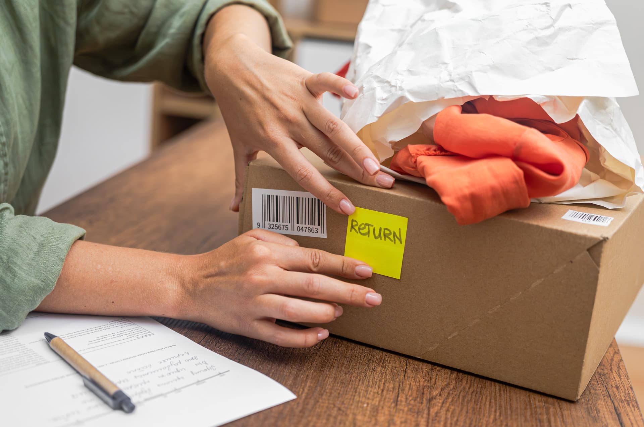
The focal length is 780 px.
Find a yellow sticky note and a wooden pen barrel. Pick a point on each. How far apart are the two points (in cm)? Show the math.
Yellow sticky note: at (377, 240), depth: about 78.1 cm
Wooden pen barrel: at (82, 365), depth: about 71.0 cm
Difference in the image plane: about 29.5 cm
Depth difference = 78.1 - 71.0 = 7.1 cm
Total distance = sqrt(difference in the image plane^2 + depth difference^2) = sqrt(29.5^2 + 7.1^2) = 30.3 cm
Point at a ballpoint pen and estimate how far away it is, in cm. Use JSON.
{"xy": [91, 375], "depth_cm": 69.8}
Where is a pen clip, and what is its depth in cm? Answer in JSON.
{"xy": [103, 394], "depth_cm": 68.2}
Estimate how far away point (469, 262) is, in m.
0.738
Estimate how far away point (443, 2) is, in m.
0.851
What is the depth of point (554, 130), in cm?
77.3
